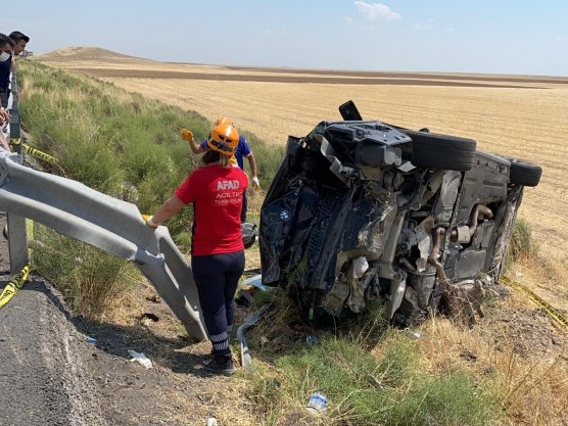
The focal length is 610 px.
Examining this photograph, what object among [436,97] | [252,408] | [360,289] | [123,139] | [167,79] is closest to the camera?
[252,408]

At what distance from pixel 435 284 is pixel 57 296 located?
10.5ft

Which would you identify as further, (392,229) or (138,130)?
(138,130)

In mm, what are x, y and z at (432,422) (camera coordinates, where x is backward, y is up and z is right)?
(-3711, -1264, 895)

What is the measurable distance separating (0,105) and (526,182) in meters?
5.92

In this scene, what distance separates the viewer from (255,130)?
25067 millimetres

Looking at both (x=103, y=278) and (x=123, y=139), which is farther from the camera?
(x=123, y=139)

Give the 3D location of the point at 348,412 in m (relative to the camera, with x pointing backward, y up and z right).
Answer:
(-3.84, -1.25, 0.41)

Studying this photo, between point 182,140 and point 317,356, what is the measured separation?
884cm

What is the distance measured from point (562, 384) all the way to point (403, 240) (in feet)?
5.14

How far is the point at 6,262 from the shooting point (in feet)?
15.4

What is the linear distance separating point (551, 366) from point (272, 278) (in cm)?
231

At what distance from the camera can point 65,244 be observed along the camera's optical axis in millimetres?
4600

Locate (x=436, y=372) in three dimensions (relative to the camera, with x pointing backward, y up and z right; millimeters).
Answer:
(-4873, -1263, 1208)

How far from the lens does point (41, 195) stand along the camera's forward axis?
4058mm

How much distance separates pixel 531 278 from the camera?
26.4ft

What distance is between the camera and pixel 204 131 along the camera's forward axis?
15540 millimetres

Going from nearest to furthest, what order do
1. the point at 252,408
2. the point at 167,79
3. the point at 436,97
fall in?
the point at 252,408 < the point at 436,97 < the point at 167,79

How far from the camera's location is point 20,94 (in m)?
16.3

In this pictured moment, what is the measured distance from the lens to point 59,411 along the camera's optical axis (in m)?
2.86

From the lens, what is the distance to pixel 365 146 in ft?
14.7

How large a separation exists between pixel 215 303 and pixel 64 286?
3.64 feet

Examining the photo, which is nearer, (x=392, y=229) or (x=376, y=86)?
(x=392, y=229)
